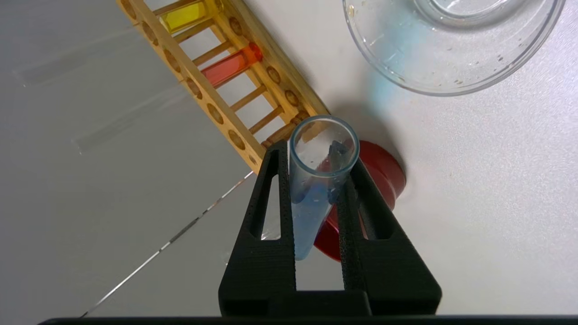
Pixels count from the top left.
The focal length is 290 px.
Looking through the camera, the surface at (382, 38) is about 19.5 centimetres away.
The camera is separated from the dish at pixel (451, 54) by 16.5 centimetres.
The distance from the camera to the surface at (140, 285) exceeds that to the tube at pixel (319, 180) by 29.3 centimetres.
